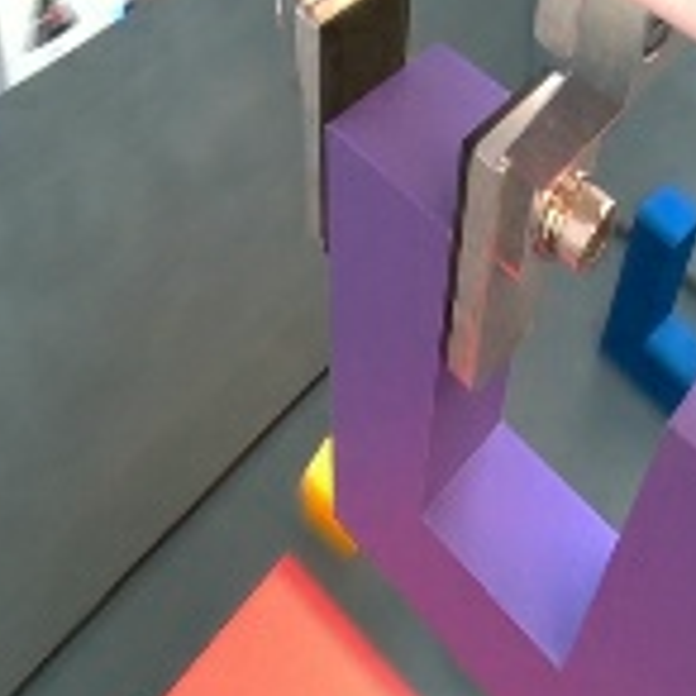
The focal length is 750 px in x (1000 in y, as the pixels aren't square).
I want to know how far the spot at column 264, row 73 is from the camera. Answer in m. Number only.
0.500
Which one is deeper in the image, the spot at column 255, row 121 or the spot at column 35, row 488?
spot at column 255, row 121
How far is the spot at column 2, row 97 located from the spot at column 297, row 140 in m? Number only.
0.182
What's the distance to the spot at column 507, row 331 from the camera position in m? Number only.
0.145
